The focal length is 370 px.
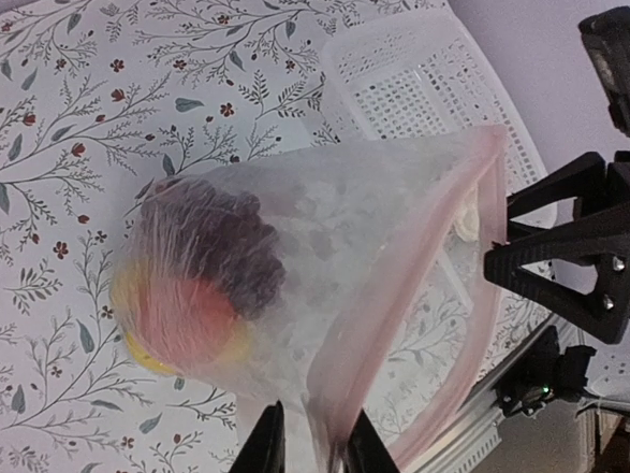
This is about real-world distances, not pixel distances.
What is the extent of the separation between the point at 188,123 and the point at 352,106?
7.03 inches

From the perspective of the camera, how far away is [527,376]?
1.730 feet

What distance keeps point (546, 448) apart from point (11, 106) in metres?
1.050

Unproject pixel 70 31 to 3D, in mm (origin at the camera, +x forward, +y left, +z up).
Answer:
(320, 291, 242)

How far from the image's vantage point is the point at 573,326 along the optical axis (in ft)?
2.069

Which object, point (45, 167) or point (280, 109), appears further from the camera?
point (280, 109)

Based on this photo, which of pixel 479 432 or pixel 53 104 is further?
pixel 479 432

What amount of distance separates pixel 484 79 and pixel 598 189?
1.114 feet

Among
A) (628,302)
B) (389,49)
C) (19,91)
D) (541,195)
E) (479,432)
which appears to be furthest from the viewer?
(479,432)

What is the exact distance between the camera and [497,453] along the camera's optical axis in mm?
509

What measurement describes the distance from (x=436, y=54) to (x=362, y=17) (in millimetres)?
129

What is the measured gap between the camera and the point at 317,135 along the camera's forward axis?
1.421 ft

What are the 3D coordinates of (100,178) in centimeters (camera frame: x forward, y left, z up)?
(32.9, 22.0, 5.9)

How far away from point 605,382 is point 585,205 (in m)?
0.400

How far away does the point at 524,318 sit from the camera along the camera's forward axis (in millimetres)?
560

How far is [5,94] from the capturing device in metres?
0.286

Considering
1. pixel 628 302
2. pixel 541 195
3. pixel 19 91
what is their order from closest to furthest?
1. pixel 628 302
2. pixel 541 195
3. pixel 19 91

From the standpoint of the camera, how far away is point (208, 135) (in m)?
0.379

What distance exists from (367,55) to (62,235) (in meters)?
0.393

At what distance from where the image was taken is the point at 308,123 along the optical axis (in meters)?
0.430

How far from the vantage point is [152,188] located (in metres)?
0.351

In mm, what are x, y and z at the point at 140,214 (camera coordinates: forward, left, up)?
(335, 174, 22)

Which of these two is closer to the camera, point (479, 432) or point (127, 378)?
point (127, 378)
